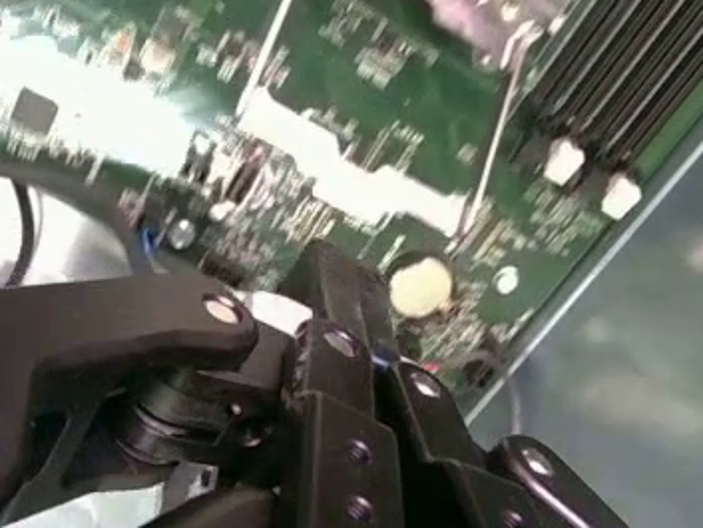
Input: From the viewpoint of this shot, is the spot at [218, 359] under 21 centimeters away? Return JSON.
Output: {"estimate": true}
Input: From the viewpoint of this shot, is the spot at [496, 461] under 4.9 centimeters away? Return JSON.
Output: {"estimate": false}
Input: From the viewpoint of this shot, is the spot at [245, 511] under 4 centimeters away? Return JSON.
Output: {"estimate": false}
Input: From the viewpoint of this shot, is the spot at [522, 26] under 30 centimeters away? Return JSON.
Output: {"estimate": true}
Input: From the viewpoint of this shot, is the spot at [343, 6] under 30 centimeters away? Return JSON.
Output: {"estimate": true}
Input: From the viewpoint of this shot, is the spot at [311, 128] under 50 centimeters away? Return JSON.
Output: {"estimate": true}
